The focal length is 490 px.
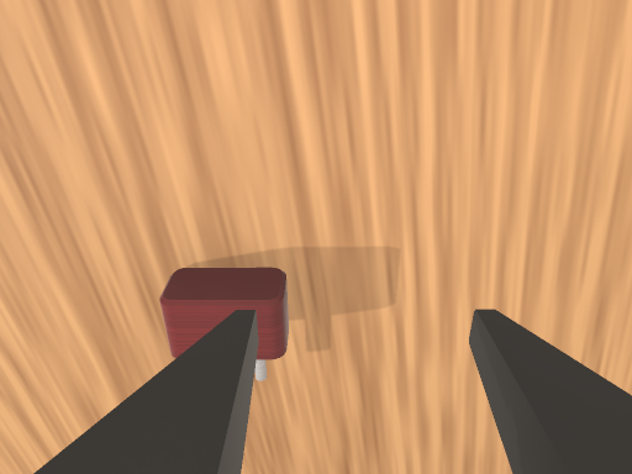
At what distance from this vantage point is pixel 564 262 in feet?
0.56

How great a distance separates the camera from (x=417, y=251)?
171mm

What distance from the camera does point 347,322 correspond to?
18.7 cm

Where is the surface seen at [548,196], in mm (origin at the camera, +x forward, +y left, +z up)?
(160, -76, 13)

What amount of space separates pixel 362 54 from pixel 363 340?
0.348 feet

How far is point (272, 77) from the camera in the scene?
0.14 meters

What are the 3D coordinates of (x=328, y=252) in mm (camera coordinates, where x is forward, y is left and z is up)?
(172, -5, -5)

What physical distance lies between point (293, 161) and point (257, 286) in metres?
0.04

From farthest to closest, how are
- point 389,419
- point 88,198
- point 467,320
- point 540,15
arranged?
point 389,419
point 467,320
point 88,198
point 540,15

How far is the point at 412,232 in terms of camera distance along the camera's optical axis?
0.17 metres

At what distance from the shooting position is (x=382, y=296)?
7.11 inches

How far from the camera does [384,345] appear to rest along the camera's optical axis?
0.19 metres

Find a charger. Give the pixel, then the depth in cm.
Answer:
(219,296), 15.9 cm

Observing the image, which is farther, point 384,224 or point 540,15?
point 384,224

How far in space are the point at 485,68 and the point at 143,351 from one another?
161mm

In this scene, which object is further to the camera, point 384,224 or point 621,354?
point 621,354

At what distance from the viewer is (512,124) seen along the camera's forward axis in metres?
0.15

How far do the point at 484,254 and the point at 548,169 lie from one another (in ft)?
0.12
